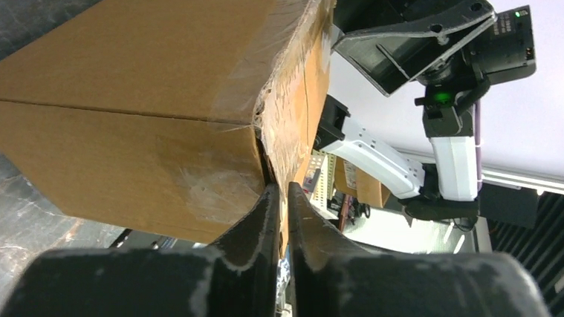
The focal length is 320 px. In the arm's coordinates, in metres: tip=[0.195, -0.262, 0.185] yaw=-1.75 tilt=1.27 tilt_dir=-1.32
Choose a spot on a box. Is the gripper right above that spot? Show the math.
Box: pixel (148, 110)
Spot straight below the gripper: (15, 135)
Offset right in the picture ≈ -0.019 m (measured parallel to the ground, though from here the point appears right of the landing spot)
Offset up in the picture ≈ 0.037 m
Picture right, in the arm's axes = (cos(yaw), sin(yaw)) = (cos(-1.75), sin(-1.75)) = (-0.178, -0.984)
Picture up, in the arm's axes = (-sin(yaw), cos(yaw)) = (0.984, -0.178)
Move = offset right · picture right + offset up · picture up = -0.019 · (-0.178, -0.984) + 0.037 · (0.984, -0.178) = (0.040, 0.012) m
New position = tip + move = (0.195, -0.262) + (0.040, 0.012) = (0.235, -0.250) m
Length of the move = √(0.040² + 0.012²) = 0.042 m
Lined up (within 0.02 m)? 0.042 ≥ 0.02, so no
